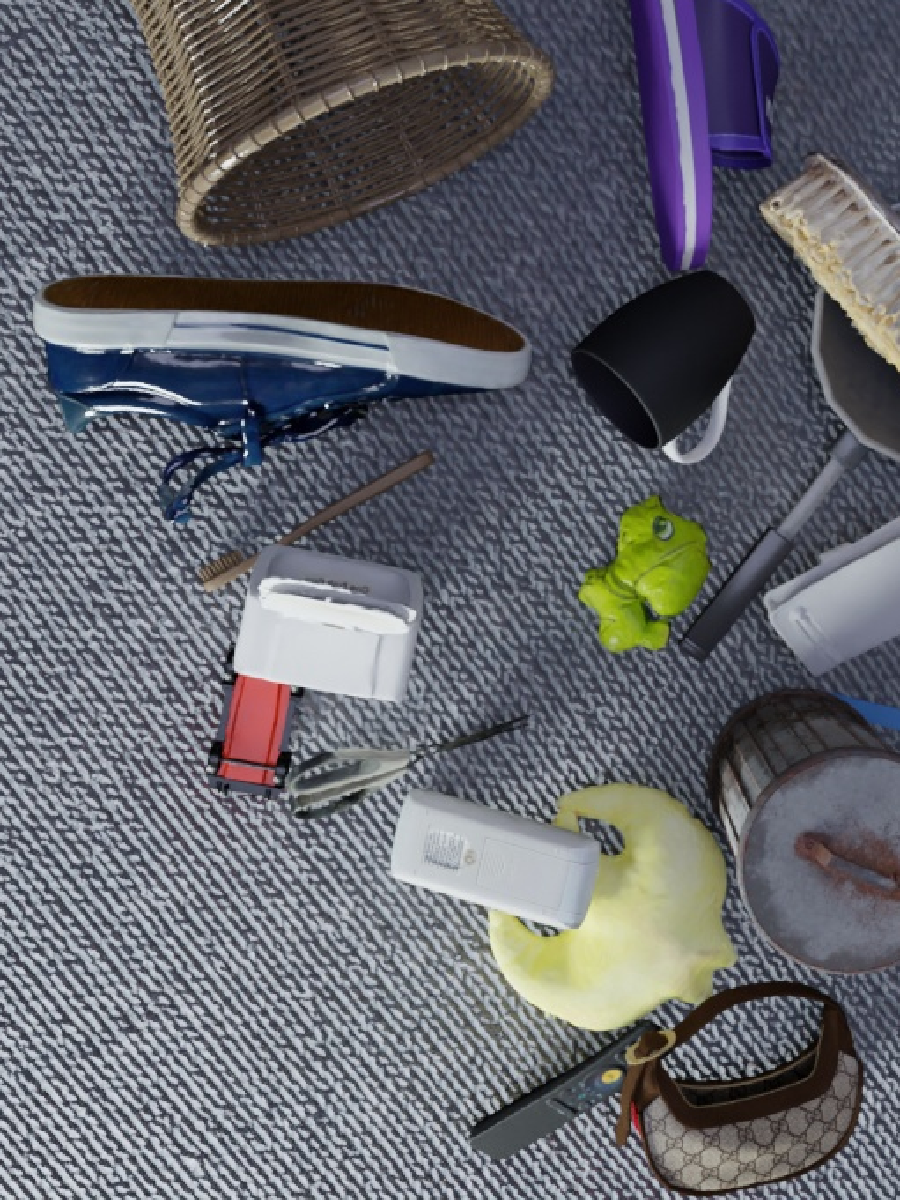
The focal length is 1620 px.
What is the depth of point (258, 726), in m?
0.994
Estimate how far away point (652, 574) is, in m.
1.032
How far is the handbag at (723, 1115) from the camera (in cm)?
106.0
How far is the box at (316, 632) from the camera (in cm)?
95.3
